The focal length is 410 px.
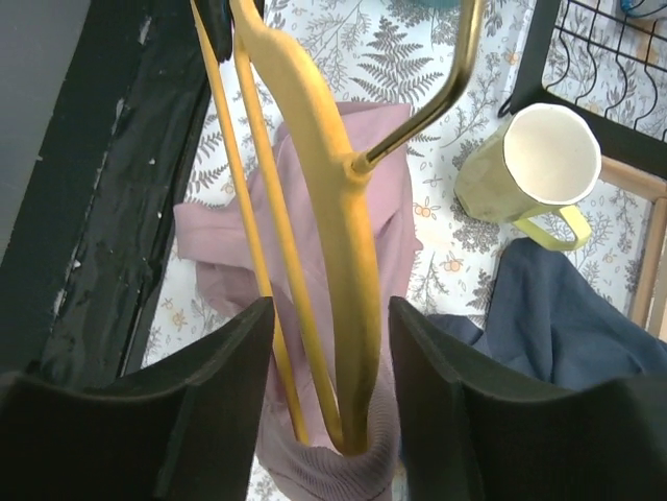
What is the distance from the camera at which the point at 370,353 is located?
4.08 inches

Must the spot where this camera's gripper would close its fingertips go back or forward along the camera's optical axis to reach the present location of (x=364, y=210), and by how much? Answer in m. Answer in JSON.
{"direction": "back", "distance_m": 0.059}

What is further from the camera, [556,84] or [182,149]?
[556,84]

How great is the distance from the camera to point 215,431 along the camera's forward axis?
77mm

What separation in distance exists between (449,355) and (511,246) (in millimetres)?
353

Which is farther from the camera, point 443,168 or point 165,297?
point 443,168

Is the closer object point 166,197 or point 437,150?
point 166,197

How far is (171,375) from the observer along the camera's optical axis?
0.078 metres

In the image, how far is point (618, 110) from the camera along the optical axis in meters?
0.446

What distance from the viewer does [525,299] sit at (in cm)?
39.3

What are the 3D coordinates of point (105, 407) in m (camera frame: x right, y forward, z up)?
(-0.024, 0.042, -0.016)

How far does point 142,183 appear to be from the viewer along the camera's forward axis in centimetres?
37.9

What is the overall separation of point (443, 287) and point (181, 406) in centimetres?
36.9

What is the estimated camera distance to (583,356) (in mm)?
377

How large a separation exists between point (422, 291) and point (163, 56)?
1.121 feet

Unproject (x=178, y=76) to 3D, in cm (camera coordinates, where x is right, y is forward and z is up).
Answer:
(-15.1, 39.6, 17.4)

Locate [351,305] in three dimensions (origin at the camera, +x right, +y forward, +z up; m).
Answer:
(0.004, 0.098, -0.012)

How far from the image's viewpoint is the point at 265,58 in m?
0.119

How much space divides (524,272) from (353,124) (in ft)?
0.702

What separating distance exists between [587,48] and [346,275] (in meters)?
0.506

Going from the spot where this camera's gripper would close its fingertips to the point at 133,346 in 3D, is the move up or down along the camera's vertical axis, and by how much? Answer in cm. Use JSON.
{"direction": "down", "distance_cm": 6.1}

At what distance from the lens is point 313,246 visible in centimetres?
34.2

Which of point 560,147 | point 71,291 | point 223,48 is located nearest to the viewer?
point 223,48

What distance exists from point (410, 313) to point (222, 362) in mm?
60

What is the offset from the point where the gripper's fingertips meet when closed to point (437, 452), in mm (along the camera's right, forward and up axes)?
(21, -70, -19)

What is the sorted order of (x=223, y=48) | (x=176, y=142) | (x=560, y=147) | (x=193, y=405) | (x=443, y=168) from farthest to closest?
(x=443, y=168) → (x=176, y=142) → (x=560, y=147) → (x=223, y=48) → (x=193, y=405)

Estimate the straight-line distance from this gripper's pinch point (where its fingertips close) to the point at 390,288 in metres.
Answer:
0.229
